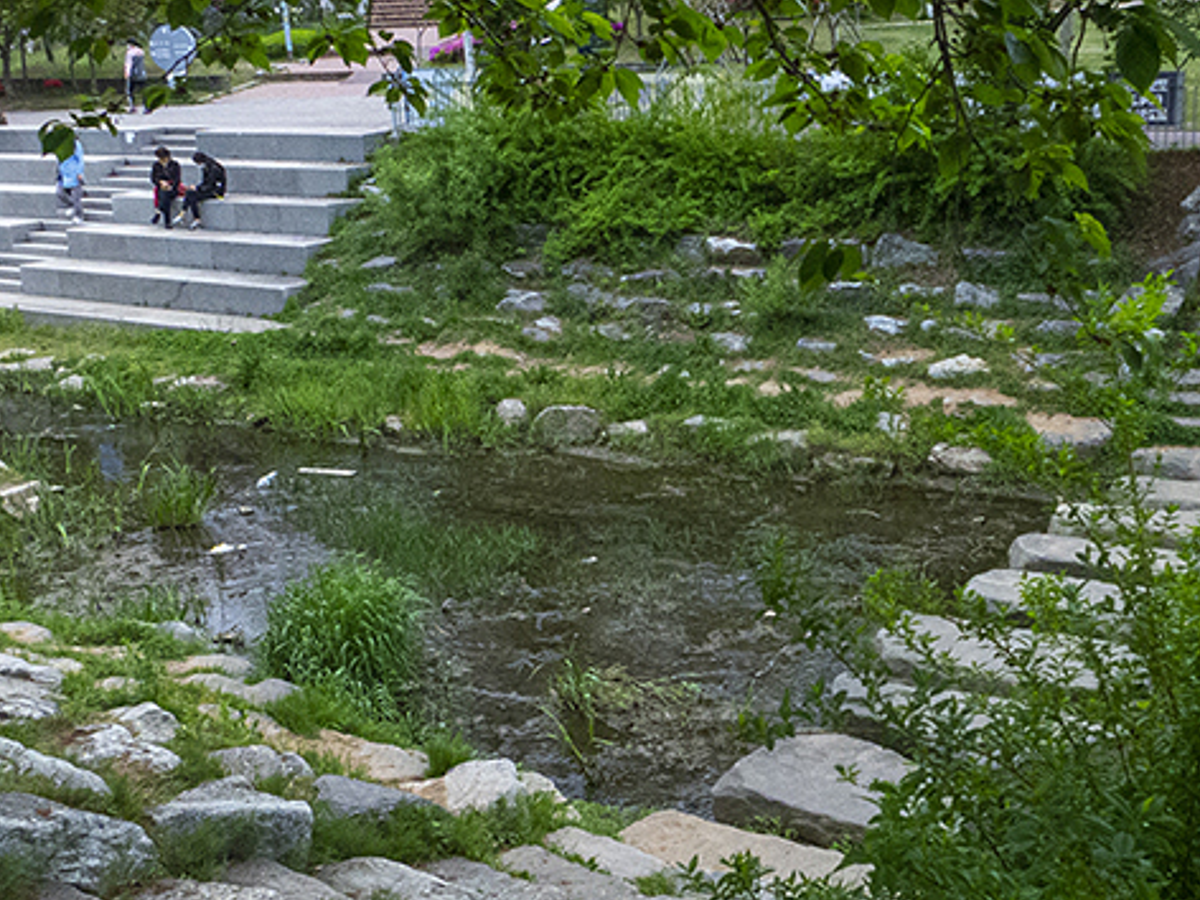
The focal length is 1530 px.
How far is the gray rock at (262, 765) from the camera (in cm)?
573.0
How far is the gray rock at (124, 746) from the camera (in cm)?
559.8
